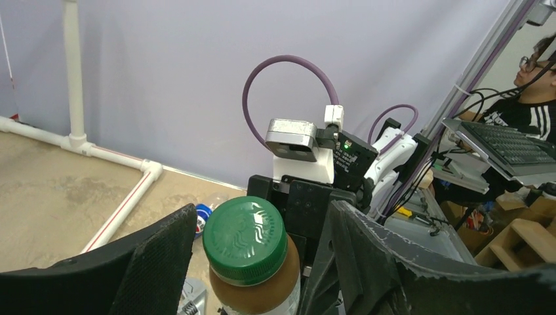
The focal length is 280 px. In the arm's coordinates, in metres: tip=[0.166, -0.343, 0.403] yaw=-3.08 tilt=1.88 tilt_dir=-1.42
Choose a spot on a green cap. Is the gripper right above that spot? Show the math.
Green cap: pixel (244, 230)
Where the gripper would land: (267, 205)
Error right in the picture ~ -0.009 m
Error up in the picture ~ -0.017 m
Picture right, in the arm's axes = (cos(yaw), sin(yaw)) = (cos(-3.08), sin(-3.08)) = (-0.998, -0.062)
Picture up, in the arm's axes = (-sin(yaw), cos(yaw)) = (0.062, -0.998)
Move = error right * picture right + error up * picture up = -0.009 * (-0.998, -0.062) + (-0.017) * (0.062, -0.998) = (0.008, 0.018) m
Target = tip + move = (0.166, -0.343) + (0.008, 0.018) = (0.174, -0.325) m
Length of the move = sqrt(0.008**2 + 0.018**2) = 0.01970 m
Lined up (within 0.02 m)? 0.01970 < 0.02, so yes
